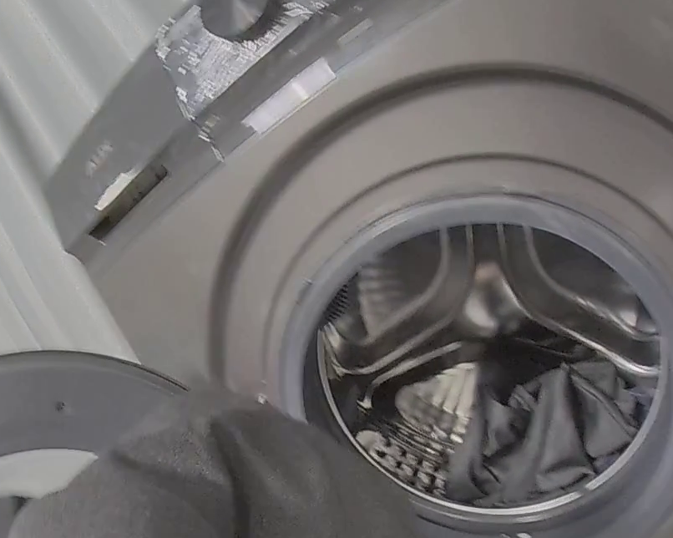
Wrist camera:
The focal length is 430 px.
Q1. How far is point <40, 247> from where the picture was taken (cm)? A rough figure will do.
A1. 111 cm

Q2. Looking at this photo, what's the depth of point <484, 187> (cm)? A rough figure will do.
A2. 28 cm

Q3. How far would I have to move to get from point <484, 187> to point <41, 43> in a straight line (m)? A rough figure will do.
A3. 1.18 m

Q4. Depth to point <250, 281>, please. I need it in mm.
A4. 354 mm

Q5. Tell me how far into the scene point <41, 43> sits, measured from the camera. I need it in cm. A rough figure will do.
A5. 95 cm

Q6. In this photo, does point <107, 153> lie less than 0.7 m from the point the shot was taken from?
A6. yes

